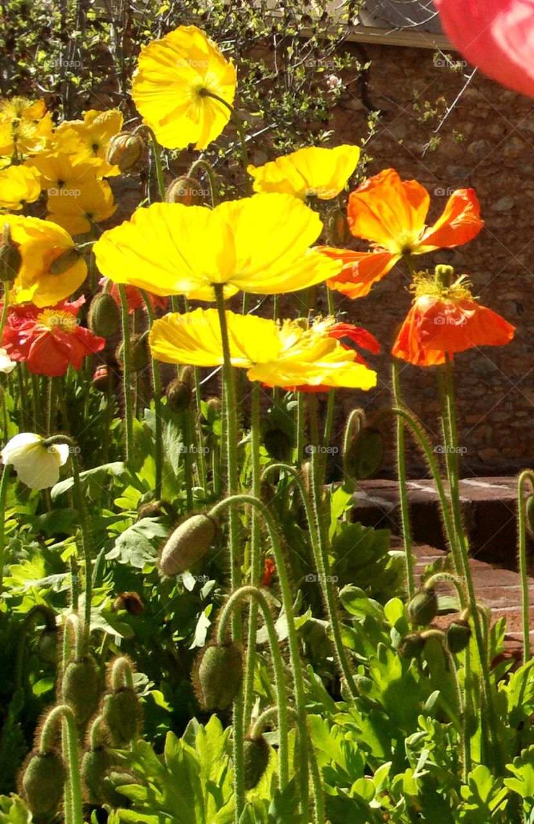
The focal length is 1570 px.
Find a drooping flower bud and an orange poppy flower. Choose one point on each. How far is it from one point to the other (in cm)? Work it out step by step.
Drooping flower bud: pixel (82, 688), depth ≈ 53.2 cm
Orange poppy flower: pixel (398, 228), depth ≈ 74.9 cm
Offset across the image ≈ 22.1 cm
Depth offset = 74.9 - 53.2 = 21.7 cm
Distance = √(offset across the image² + depth offset²) = √(22.1² + 21.7²) = 31.0 cm
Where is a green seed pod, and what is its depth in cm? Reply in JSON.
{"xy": [218, 676], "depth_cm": 50.0}
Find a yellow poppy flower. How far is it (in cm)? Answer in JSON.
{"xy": [217, 249], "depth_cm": 52.6}
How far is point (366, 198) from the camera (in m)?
0.739
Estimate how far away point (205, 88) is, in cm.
79.9
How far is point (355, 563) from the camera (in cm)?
84.4
